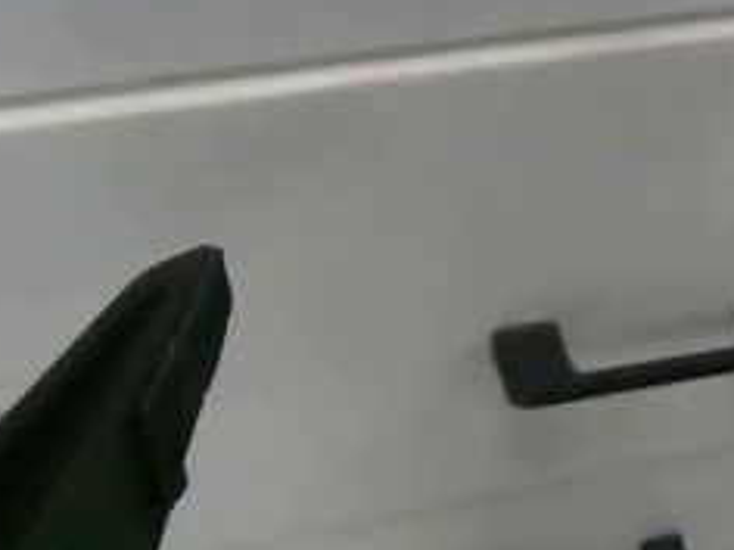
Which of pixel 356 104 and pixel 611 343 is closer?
pixel 356 104

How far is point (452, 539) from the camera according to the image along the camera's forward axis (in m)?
0.44

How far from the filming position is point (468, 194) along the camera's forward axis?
295 millimetres

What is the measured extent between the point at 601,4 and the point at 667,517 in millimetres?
294

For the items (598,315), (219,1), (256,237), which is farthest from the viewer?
(598,315)

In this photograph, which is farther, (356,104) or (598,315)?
(598,315)

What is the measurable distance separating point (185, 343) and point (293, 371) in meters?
0.23

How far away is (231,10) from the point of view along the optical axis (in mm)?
247

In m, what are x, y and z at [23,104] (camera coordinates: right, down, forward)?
(-0.077, -0.039, 0.257)

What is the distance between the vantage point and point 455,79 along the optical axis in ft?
0.87

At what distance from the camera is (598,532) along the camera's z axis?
468 millimetres

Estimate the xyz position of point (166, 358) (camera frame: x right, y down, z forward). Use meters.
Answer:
(-0.020, 0.009, 0.112)

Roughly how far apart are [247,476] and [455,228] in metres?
0.14

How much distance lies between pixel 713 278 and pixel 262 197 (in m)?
0.16

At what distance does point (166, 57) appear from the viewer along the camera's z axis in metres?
0.25

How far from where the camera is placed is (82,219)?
11.01 inches

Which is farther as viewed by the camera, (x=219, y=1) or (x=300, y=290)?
(x=300, y=290)

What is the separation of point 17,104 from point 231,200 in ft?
0.18

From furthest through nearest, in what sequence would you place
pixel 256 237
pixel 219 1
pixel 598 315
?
pixel 598 315
pixel 256 237
pixel 219 1

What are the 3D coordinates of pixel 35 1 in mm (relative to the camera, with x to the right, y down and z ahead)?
(-69, -58, 241)

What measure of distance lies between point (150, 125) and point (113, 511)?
17.8cm

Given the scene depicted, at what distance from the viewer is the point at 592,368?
14.51 inches

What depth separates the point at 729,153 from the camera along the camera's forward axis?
30.2 cm
